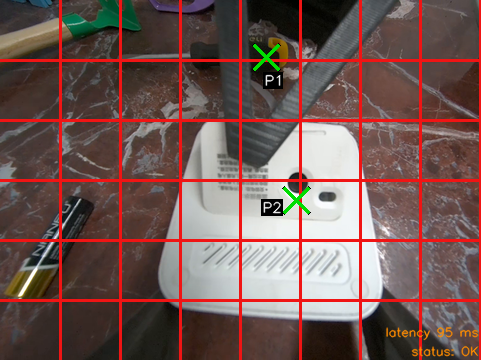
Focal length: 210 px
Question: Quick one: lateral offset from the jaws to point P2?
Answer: Right by 0.4 inches.

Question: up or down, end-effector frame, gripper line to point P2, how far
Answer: Up by 1.6 inches.

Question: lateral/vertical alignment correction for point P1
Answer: Left by 0.1 inches, then up by 3.5 inches.

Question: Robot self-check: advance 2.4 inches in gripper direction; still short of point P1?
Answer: Yes.

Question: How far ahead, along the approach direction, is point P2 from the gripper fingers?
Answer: 0.3 inches.

